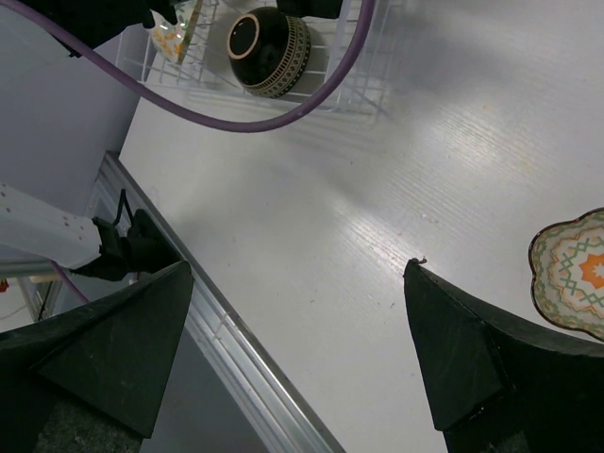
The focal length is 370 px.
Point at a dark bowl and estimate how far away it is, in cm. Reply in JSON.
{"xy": [269, 41], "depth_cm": 42.3}
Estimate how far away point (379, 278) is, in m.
0.42
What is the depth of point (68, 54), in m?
0.28
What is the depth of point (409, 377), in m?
0.40
